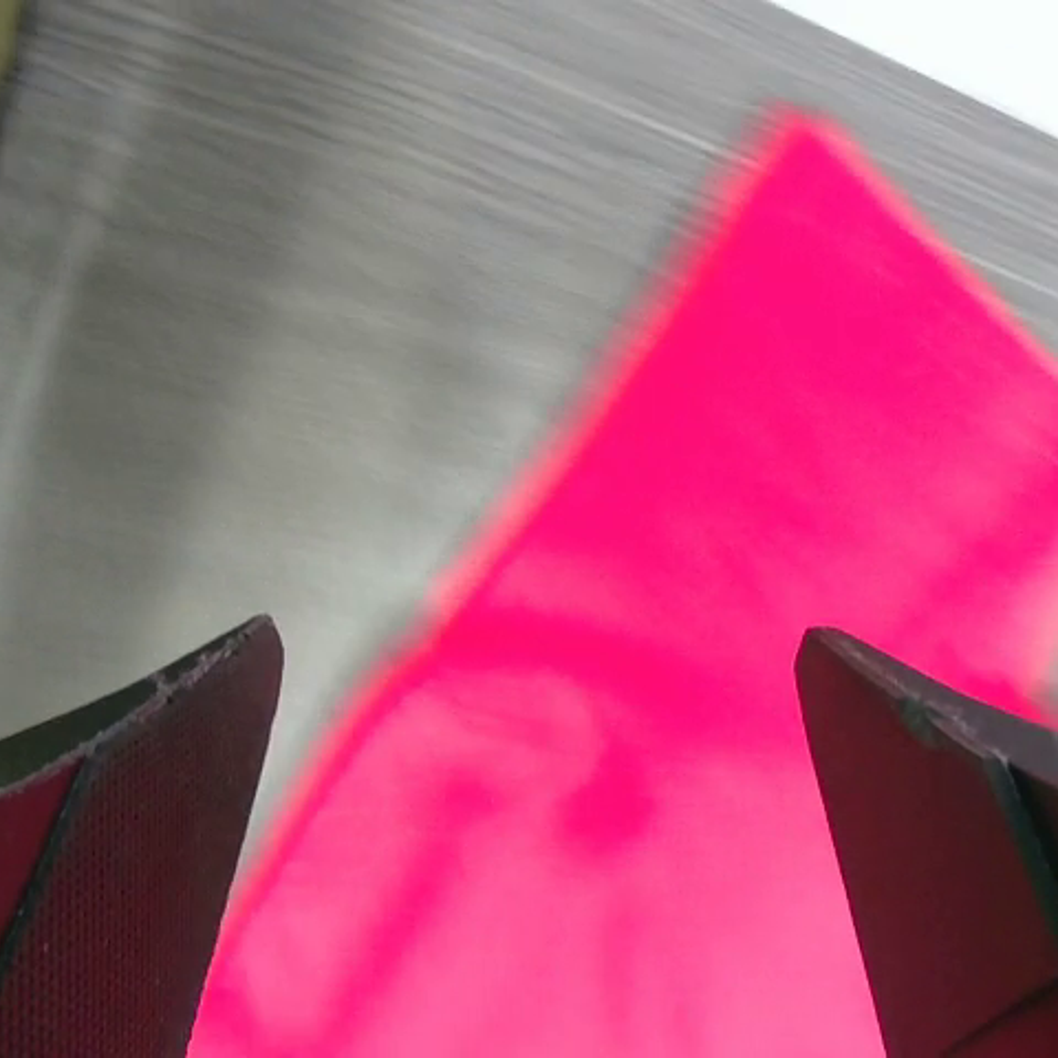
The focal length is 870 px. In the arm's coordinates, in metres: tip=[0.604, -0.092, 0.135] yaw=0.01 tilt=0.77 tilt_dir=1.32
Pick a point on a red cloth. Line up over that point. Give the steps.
Red cloth: pixel (552, 849)
Spot straight below the gripper: (462, 549)
Offset right in the image ≈ 0.027 m
Offset up in the image ≈ -0.097 m
Image right, in the arm's axes = (cos(yaw), sin(yaw)) = (cos(0.01), sin(0.01)) = (1.000, 0.010)
Image up, in the arm's axes = (-sin(yaw), cos(yaw)) = (-0.010, 1.000)
Move = offset right · image right + offset up · image up = 0.027 · (1.000, 0.010) + (-0.097) · (-0.010, 1.000) = (0.028, -0.097) m
Goal = tip + move = (0.604, -0.092) + (0.028, -0.097) = (0.632, -0.189) m
Distance to move = √(0.028² + (-0.097)²) = 0.101 m
Lined up already (within 0.02 m)? 0.101 ≥ 0.02, so no
